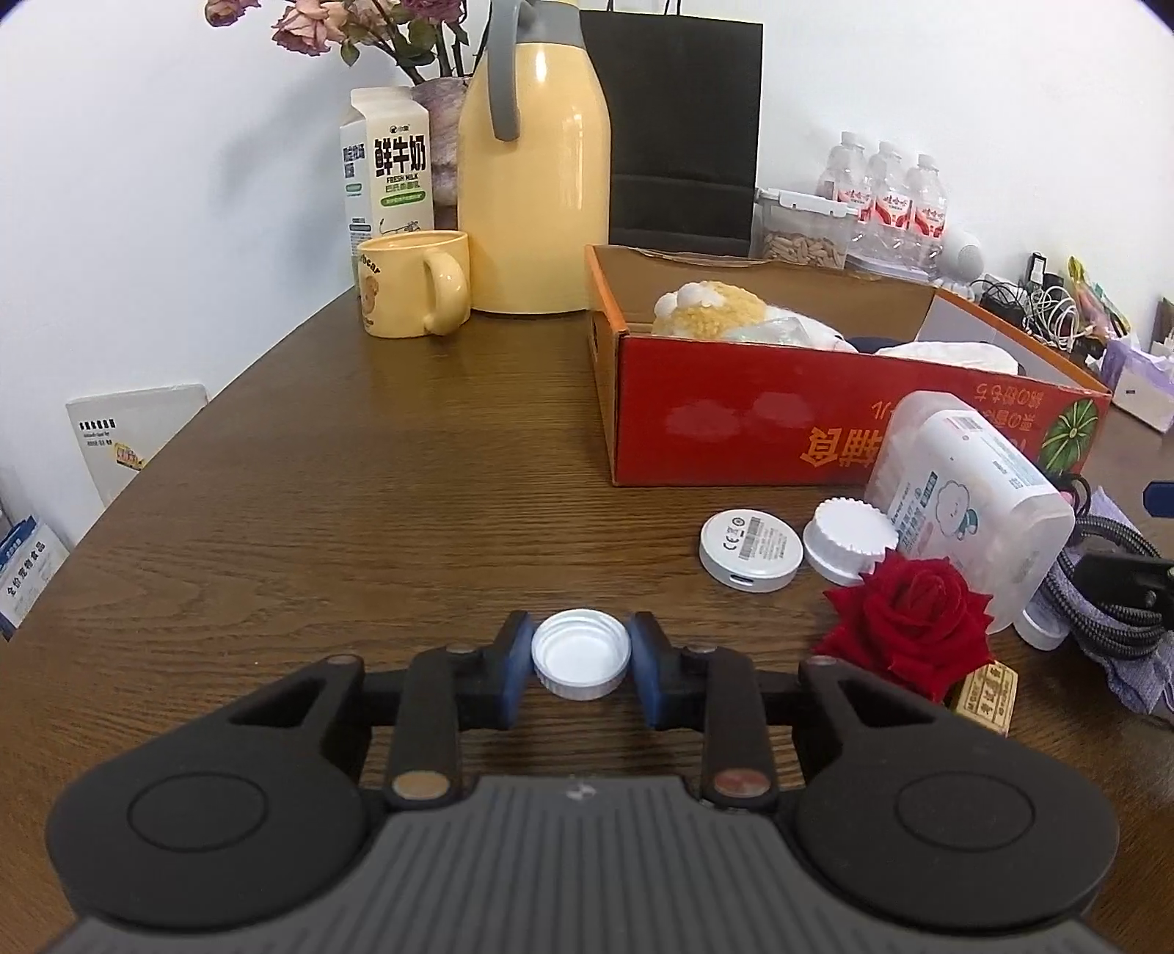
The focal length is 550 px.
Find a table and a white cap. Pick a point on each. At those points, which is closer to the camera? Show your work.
Table: at (309, 514), depth: about 23.0 cm
White cap: at (582, 654), depth: about 14.0 cm
Comparison: 14.0 < 23.0
Closer: white cap
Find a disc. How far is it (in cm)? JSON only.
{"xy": [750, 551], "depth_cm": 20.0}
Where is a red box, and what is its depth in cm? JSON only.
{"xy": [771, 434], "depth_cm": 23.3}
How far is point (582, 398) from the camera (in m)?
0.329
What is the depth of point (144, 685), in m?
0.142
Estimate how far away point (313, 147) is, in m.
0.573
